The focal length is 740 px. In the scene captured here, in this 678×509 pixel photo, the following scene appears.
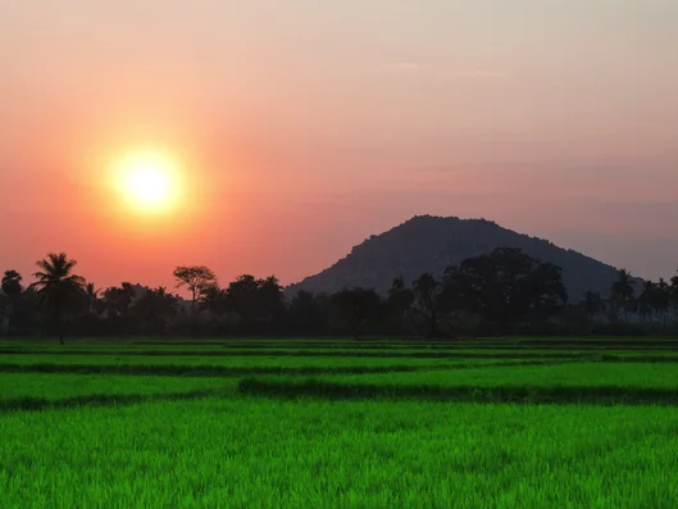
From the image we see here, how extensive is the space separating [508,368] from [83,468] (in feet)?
69.7

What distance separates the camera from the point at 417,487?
7.43m

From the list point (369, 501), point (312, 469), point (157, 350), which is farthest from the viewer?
point (157, 350)

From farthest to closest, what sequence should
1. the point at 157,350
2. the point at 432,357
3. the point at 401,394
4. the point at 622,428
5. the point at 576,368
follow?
the point at 157,350 > the point at 432,357 > the point at 576,368 > the point at 401,394 > the point at 622,428

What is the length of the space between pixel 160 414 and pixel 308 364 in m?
16.8

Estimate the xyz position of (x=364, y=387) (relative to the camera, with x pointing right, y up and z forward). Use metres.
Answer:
(0.73, -3.79, 20.94)

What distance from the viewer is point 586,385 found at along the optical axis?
20.0 meters

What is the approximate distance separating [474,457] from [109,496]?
434cm

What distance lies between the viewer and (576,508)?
20.9 ft

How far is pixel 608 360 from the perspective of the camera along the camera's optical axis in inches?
1358

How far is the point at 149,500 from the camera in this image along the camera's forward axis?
6.97m

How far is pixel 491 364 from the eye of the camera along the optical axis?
103ft

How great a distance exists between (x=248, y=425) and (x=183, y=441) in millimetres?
1902

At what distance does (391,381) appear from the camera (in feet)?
70.3

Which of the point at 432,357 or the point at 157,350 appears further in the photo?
the point at 157,350

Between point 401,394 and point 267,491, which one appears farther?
point 401,394

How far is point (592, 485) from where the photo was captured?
7321 mm

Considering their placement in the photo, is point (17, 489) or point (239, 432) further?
point (239, 432)

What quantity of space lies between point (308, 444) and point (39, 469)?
11.6ft

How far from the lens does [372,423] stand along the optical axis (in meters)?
12.9

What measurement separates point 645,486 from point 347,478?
3015mm

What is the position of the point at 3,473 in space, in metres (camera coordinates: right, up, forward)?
(-3.79, -2.47, 8.40)

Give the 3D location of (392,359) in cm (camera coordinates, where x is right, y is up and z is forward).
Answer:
(268, -523, 3661)
